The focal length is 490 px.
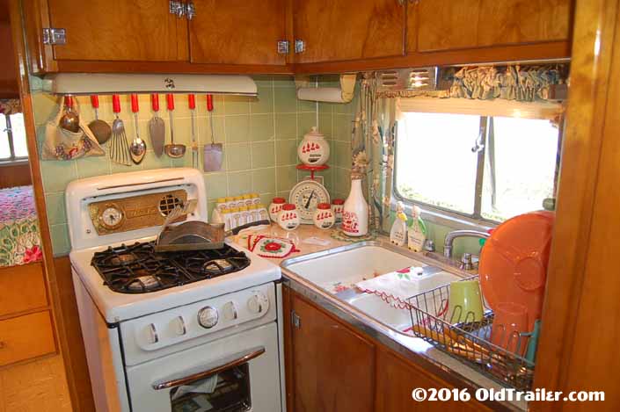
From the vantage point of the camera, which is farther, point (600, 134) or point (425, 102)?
point (425, 102)

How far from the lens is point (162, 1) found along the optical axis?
5.44ft

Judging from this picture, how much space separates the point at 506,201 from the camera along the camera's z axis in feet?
5.59

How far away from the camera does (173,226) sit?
2.00m

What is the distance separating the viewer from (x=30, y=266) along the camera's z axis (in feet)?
9.89

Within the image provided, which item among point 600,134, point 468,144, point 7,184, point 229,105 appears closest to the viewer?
point 600,134

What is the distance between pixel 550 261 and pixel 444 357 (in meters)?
0.45

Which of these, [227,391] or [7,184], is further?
[7,184]

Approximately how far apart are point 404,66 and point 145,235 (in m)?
1.31

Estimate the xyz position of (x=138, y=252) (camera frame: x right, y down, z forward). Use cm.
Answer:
(-69, 19, 195)

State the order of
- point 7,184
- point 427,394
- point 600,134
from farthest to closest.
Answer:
point 7,184
point 427,394
point 600,134

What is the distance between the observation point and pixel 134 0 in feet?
5.27

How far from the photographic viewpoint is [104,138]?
1.97 m

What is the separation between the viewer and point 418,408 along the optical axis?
129 cm

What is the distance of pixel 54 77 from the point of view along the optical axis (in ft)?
5.39

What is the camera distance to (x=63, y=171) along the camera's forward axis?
1.92 m

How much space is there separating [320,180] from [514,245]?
135cm

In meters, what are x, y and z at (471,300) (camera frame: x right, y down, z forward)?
(0.44, 0.26, 1.33)

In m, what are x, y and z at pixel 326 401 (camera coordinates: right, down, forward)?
(0.06, 0.69, 1.72)

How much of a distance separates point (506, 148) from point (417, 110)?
0.39 m

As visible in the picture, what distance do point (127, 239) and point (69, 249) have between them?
0.22 metres

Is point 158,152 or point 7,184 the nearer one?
point 158,152

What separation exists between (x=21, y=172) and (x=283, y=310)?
10.7 ft
